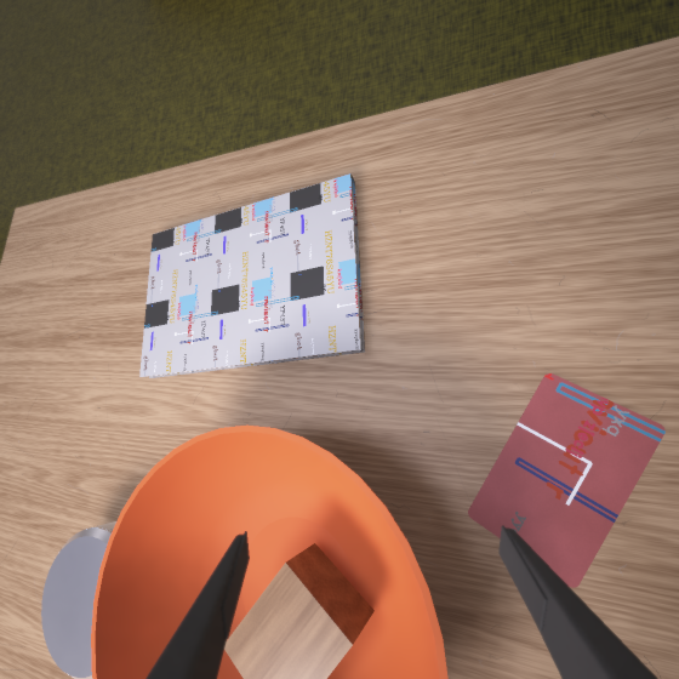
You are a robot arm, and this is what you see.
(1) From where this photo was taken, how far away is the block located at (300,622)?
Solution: The camera is 0.175 meters from the block located at (300,622).
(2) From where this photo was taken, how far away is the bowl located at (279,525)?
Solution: The camera is 0.227 meters from the bowl located at (279,525).
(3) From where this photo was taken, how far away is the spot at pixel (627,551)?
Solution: The camera is 0.167 meters from the spot at pixel (627,551).
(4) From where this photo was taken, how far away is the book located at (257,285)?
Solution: The camera is 0.265 meters from the book located at (257,285).
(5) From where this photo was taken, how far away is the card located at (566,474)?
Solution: The camera is 0.180 meters from the card located at (566,474).
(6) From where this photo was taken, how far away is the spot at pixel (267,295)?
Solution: The camera is 0.260 meters from the spot at pixel (267,295).
